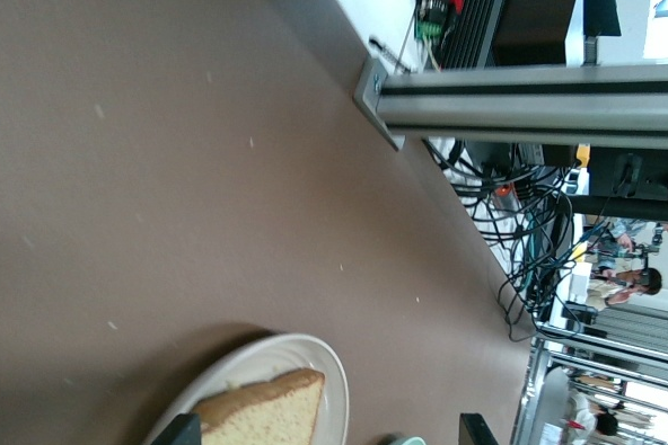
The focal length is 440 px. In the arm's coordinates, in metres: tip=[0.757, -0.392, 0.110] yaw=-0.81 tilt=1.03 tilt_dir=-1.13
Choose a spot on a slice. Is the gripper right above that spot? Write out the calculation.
Slice: at (258, 426)
Going straight down, the gripper lands at: (149, 339)
Offset right in the picture ≈ 0.043 m
Offset up in the picture ≈ -0.078 m
Picture right, in the arm's axes = (cos(yaw), sin(yaw)) = (cos(-0.81), sin(-0.81)) = (0.689, -0.724)
Picture up, in the arm's axes = (-sin(yaw), cos(yaw)) = (0.724, 0.689)
Move = offset right * picture right + offset up * picture up = 0.043 * (0.689, -0.724) + (-0.078) * (0.724, 0.689) = (-0.027, -0.085) m
Goal = tip + move = (0.757, -0.392) + (-0.027, -0.085) = (0.730, -0.477) m
Distance to move = sqrt((-0.027)^2 + (-0.085)^2) = 0.089 m
Lined up (within 0.02 m)? 0.089 >= 0.02, so no
